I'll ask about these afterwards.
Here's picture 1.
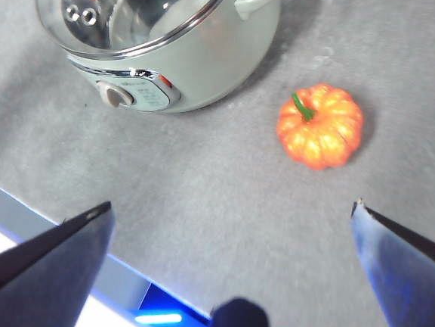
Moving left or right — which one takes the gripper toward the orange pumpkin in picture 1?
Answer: right
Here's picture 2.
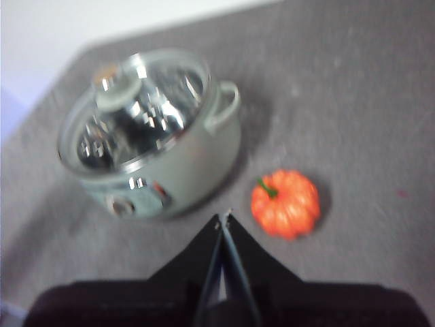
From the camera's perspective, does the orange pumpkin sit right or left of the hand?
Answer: right
